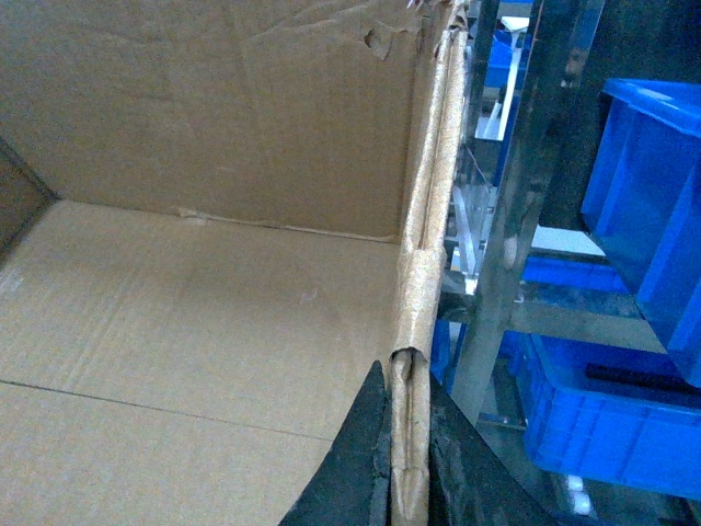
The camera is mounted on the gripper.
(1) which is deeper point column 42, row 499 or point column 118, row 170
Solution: Point column 118, row 170
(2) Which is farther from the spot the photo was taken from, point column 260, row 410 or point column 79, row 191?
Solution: Point column 79, row 191
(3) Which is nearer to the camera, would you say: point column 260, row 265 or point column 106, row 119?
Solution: Point column 106, row 119
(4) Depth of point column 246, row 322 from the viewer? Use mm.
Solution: 290 mm
